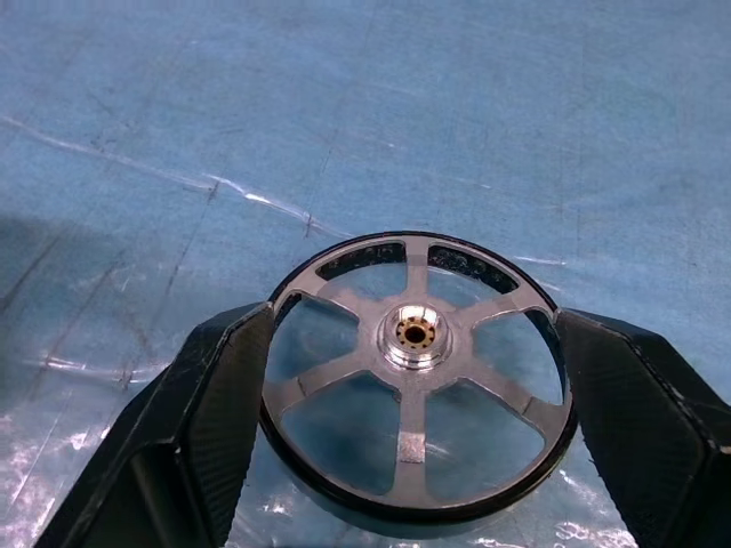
distance from camera to point (667, 282): 15.4 centimeters
point (551, 530) camera range: 11.5 centimeters
nearer item, point (419, 377) vs point (29, 72): point (419, 377)
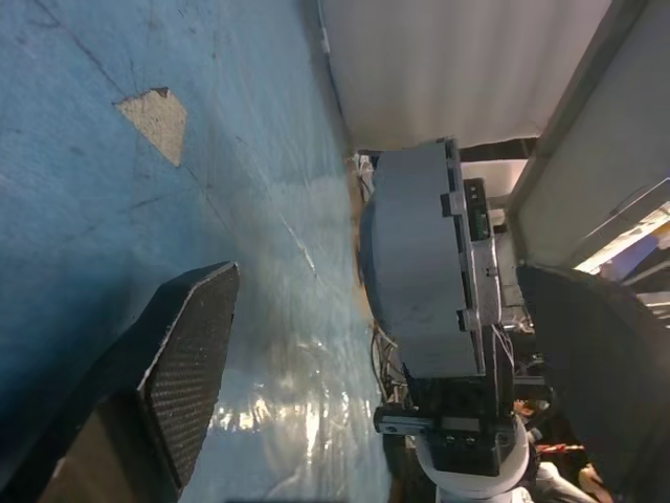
distance from camera to point (440, 205): 11.8 centimeters
point (85, 355) camera range: 8.1 centimeters
nearer item, point (425, 306) vs point (326, 342): point (425, 306)
